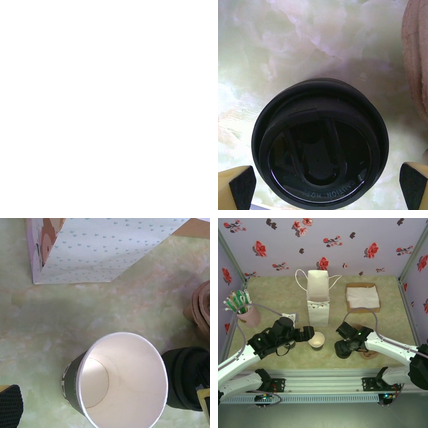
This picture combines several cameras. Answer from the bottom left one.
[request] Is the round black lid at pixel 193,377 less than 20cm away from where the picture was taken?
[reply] No.
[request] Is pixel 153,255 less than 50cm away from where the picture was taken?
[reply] Yes.
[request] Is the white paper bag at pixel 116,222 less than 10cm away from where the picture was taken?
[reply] No.
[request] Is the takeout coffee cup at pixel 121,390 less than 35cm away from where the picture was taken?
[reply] Yes.
